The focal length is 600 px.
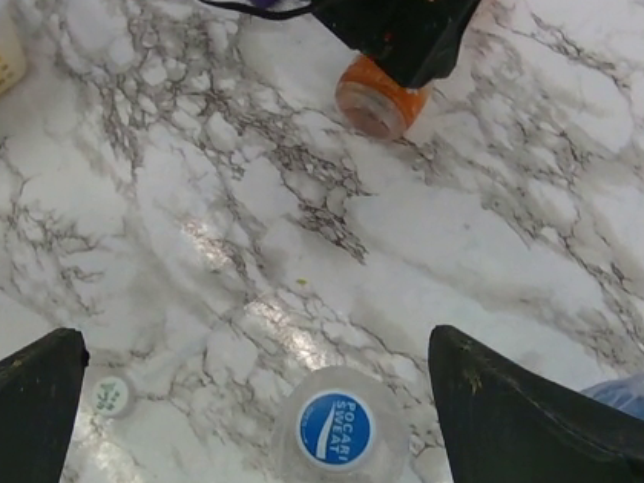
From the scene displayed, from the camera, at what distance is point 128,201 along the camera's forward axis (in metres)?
0.489

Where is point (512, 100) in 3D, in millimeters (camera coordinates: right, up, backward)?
(152, 113, -498)

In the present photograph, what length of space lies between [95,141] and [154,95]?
6.5 cm

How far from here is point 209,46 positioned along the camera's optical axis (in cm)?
54.0

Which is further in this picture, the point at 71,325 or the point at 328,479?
the point at 71,325

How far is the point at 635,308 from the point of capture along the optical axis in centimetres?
42.9

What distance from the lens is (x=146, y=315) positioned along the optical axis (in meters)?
0.452

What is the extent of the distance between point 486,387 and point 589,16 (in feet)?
1.654

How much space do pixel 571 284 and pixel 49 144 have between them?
0.438 meters

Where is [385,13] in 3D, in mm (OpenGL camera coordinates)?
(37, 136, -365)

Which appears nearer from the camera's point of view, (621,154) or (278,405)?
(278,405)

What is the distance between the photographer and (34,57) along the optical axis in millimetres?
553

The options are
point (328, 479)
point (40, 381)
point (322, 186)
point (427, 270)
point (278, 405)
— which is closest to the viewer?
point (40, 381)

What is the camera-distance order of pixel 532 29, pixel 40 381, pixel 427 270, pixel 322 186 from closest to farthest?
pixel 40 381 → pixel 427 270 → pixel 322 186 → pixel 532 29

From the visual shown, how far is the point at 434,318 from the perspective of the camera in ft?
1.431

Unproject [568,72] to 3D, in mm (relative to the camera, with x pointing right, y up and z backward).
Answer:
(198, 136, -503)

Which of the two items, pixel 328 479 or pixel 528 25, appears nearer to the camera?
pixel 328 479

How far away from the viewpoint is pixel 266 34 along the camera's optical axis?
0.540m

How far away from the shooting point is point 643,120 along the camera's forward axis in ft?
1.584

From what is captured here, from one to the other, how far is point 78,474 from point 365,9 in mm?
367

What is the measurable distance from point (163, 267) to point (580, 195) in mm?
321

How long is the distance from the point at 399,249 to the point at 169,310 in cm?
18.0

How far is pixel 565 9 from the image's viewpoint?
52.6cm
